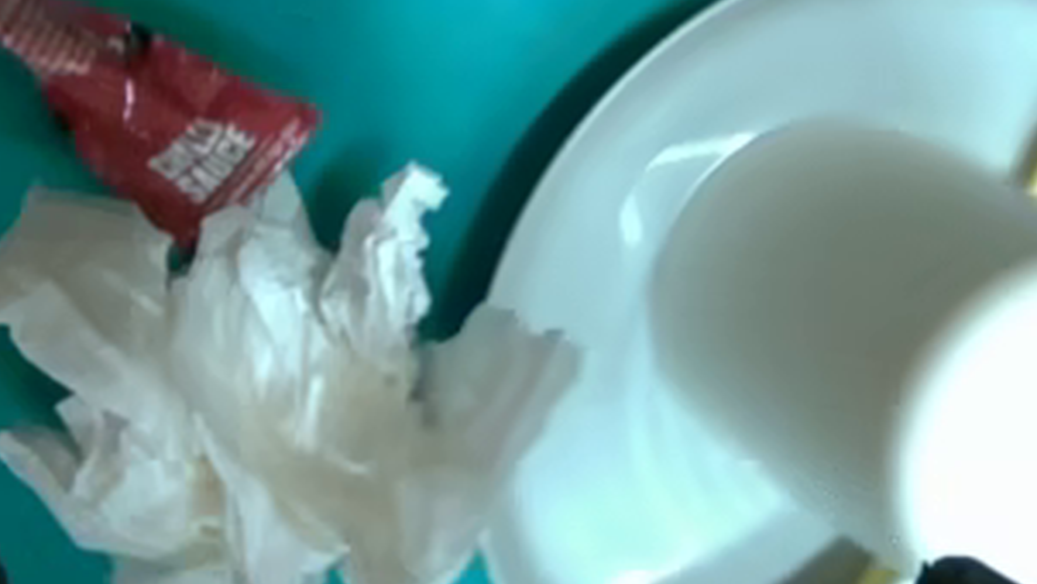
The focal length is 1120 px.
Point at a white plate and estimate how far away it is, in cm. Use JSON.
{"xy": [671, 575], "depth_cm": 23.6}
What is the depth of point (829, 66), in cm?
21.7
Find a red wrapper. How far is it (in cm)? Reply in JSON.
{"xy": [190, 132], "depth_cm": 19.8}
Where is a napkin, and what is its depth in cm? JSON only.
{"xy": [290, 444], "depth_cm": 18.5}
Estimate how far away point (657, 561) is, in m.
0.235
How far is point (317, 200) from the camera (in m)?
0.216
